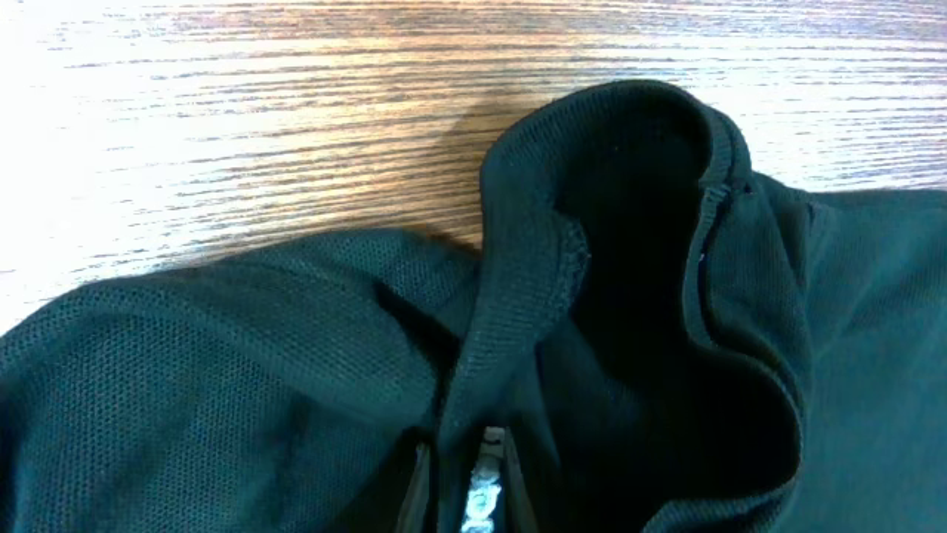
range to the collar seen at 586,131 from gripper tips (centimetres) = 6.7
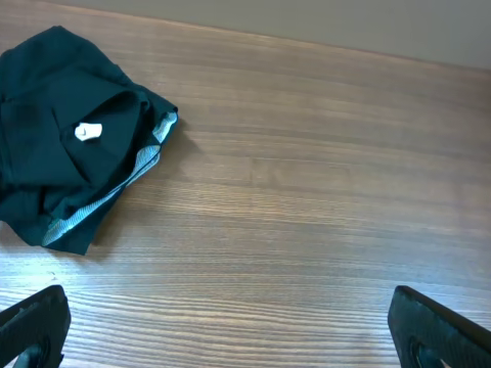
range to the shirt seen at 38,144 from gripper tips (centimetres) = 34.9
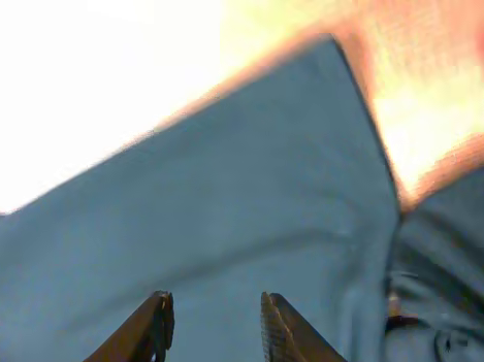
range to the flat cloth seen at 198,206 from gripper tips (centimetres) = 15.6
